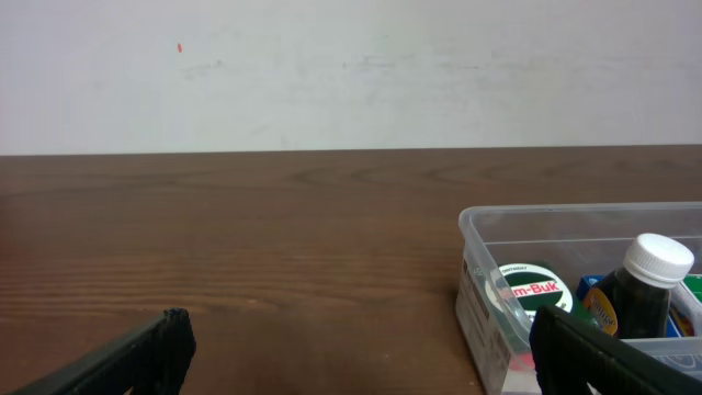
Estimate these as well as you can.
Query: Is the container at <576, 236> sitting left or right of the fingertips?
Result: right
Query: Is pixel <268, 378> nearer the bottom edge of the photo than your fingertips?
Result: yes
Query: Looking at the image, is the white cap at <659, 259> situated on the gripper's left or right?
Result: right
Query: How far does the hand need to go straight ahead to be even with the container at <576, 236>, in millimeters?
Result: 183
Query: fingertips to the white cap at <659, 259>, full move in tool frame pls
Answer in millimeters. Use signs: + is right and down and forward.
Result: 179, 50, 98
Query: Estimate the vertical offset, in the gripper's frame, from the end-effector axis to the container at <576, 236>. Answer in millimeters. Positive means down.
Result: 88
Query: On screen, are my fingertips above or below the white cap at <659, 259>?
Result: below
